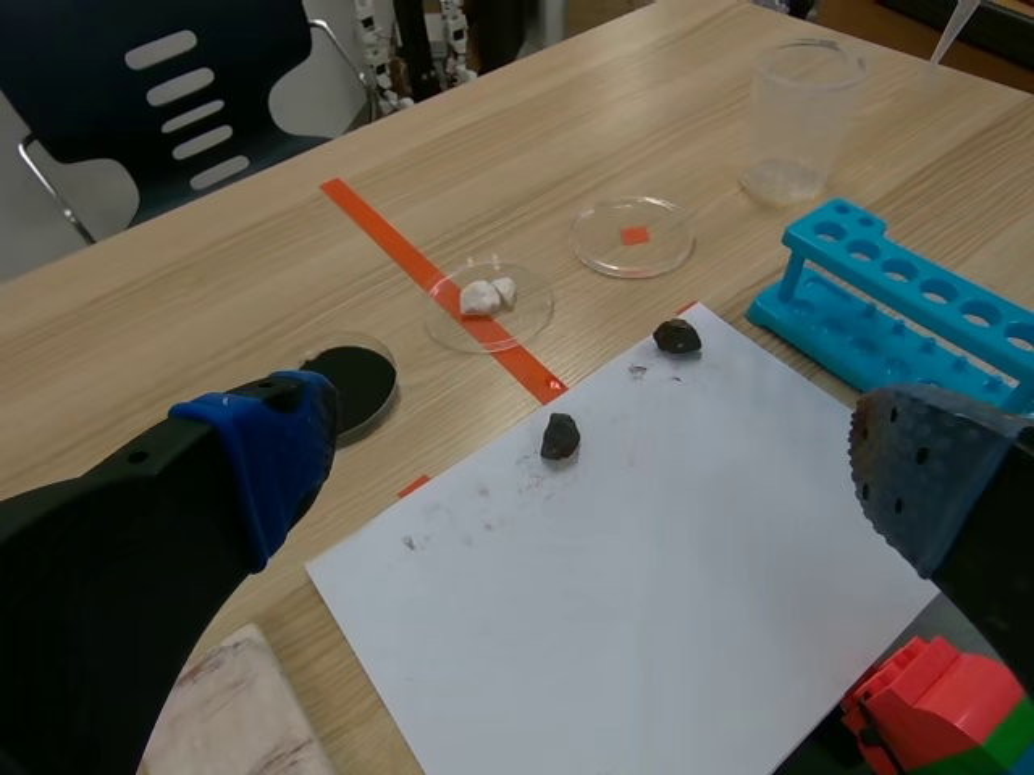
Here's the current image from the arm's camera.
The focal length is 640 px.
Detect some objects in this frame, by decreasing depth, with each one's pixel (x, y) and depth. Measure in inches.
black chair: [175, 92]; 38.3 in
clear petri dish: [621, 236]; 18.8 in
red plastic block: [638, 234]; 18.8 in
white stone: [506, 286]; 17.2 in
clear petri dish: [532, 314]; 17.1 in
white stone: [479, 297]; 16.9 in
clear plastic cup: [803, 92]; 16.6 in
black powder dish: [364, 378]; 15.9 in
black rock: [677, 336]; 15.4 in
blue test tube rack: [868, 309]; 15.4 in
black rock: [561, 436]; 13.8 in
white paper sheet: [669, 565]; 12.4 in
red plastic block: [931, 703]; 9.7 in

